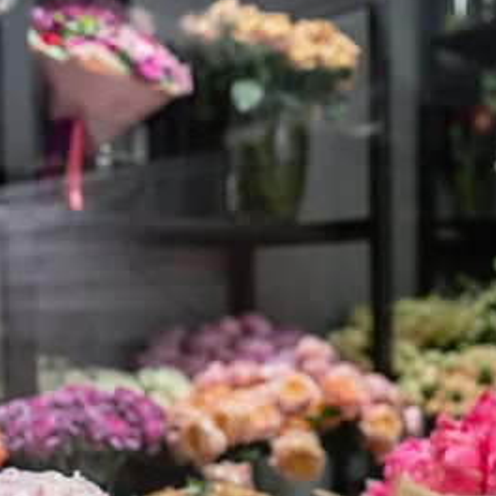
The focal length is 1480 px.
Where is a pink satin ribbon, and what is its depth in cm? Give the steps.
Position in the image: (76, 166)
Edges: (74, 211), (77, 119)
Size in pixels = sqrt((77 - 74)^2 + (211 - 119)^2) = 92 px
True size ≈ 15.4 cm
Depth = focal length * true size / size in pixels = 1480 * 15.4 / 92 = 247.7 cm
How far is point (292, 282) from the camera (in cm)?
303.5
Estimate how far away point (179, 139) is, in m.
2.730
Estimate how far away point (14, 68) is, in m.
2.244
